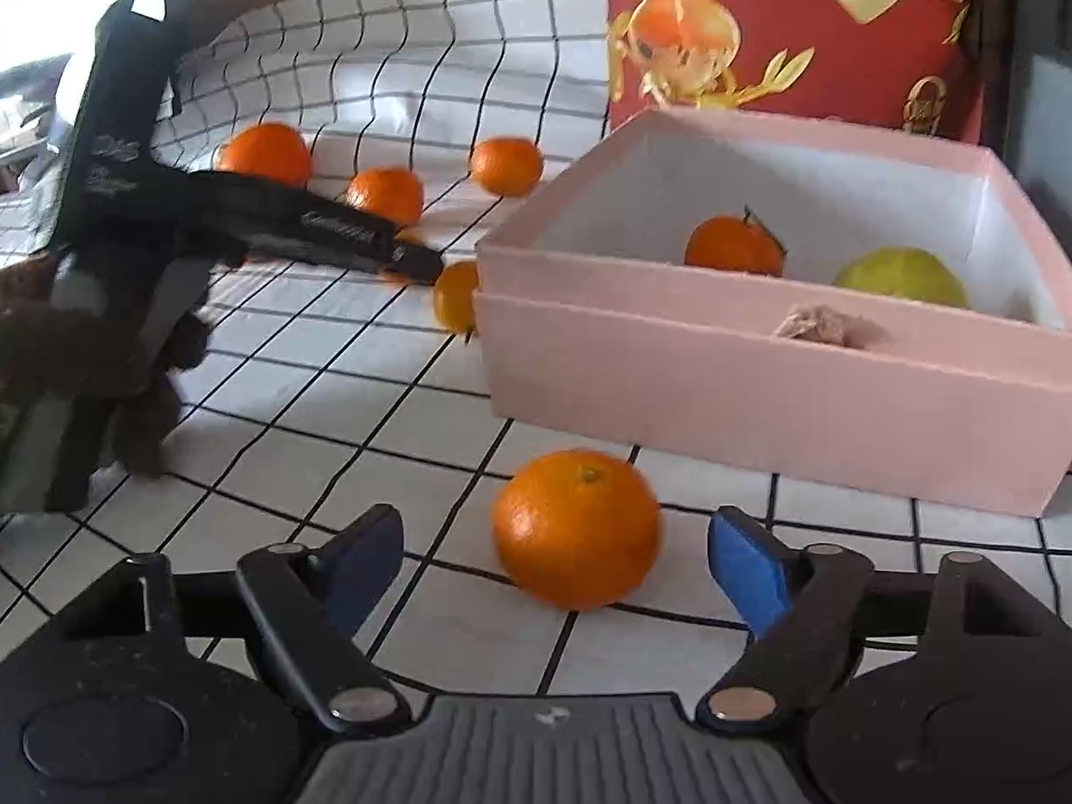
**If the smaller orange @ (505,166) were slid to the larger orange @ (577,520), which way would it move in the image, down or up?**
down

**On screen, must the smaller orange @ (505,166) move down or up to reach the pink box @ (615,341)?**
down

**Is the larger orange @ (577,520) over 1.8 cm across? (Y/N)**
Y

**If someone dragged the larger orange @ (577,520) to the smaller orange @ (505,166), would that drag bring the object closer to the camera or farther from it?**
farther

